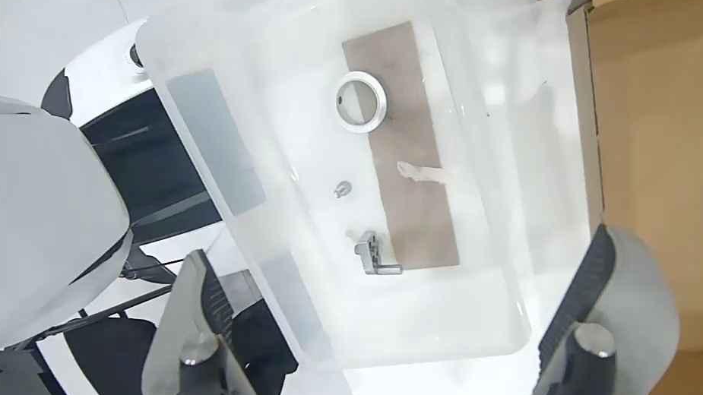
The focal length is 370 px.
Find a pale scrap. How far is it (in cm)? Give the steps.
Location: (425, 172)
Opposite edges: (398, 169), (448, 178)
Size in the image = sqrt((448 - 398)^2 + (178 - 169)^2) = 51 px
True size ≈ 4.5 cm
Distance from the camera = focal length * true size / size in the image = 370 * 4.5 / 51 = 32.6 cm
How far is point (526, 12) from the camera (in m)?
0.262
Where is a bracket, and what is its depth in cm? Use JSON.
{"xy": [372, 256], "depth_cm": 34.9}
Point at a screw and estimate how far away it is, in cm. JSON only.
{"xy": [341, 188], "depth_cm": 34.5}
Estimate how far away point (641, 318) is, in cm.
8.3
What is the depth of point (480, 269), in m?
0.352
